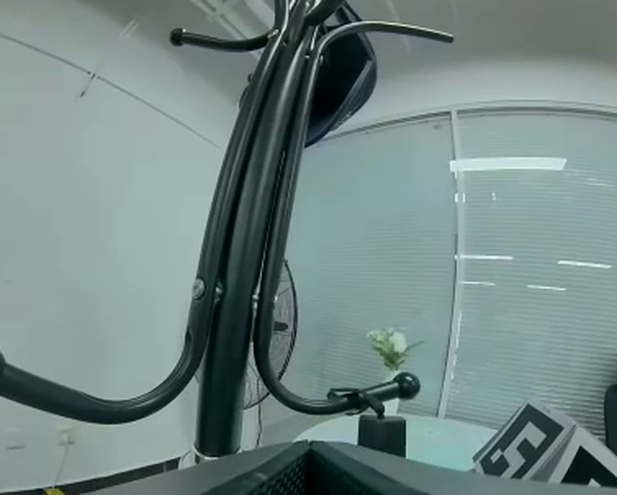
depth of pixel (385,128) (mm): 1631
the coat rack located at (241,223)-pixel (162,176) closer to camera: coat rack located at (241,223)
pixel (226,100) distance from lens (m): 1.782
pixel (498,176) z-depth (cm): 113.1
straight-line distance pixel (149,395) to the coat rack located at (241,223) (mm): 119
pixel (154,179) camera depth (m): 1.315
